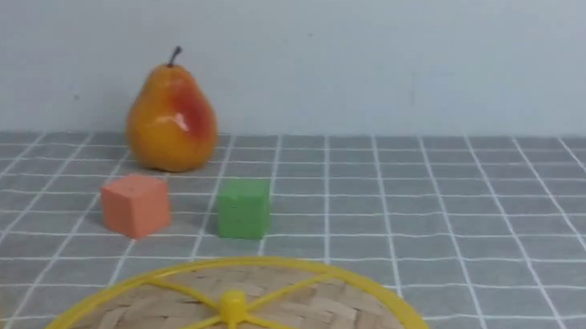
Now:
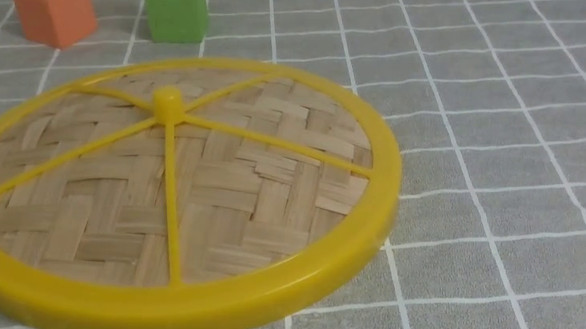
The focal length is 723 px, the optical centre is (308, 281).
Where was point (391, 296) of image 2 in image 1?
out of view
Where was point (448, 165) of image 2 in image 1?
out of view
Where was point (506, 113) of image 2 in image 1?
[540, 321]
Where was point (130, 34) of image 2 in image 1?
[199, 229]
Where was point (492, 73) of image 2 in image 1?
[526, 281]
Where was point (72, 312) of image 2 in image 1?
out of view
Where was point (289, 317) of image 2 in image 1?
out of view
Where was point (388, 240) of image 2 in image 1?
out of view
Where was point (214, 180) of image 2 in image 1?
out of view
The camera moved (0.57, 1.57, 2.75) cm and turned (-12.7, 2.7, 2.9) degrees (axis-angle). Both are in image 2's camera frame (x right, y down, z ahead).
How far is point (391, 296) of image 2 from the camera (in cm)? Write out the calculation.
In image 1: out of view, so can't triangulate
Depth ≈ 31.5 cm
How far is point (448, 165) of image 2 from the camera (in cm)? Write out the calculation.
In image 1: out of view, so can't triangulate
Depth ≈ 38.6 cm
